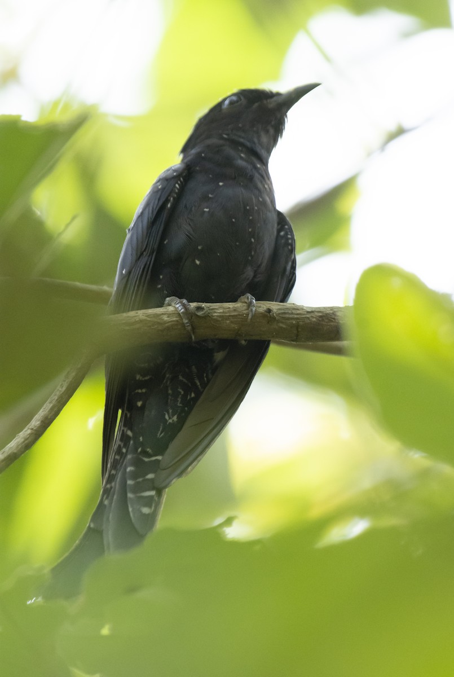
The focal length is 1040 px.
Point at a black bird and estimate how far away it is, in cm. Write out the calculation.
Pixel: (189, 263)
Endpoints: (81, 568), (257, 91)
Span in pixels = √((257 − 81)² + (568 − 91)²) = 508 px
Physical span ≈ 21.5 cm
Distance = focal length × physical span / span in pixels = 1040 × 21.5 / 508 = 44.0 cm
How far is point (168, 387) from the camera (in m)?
0.44
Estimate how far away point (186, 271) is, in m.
0.43
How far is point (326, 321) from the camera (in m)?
0.37
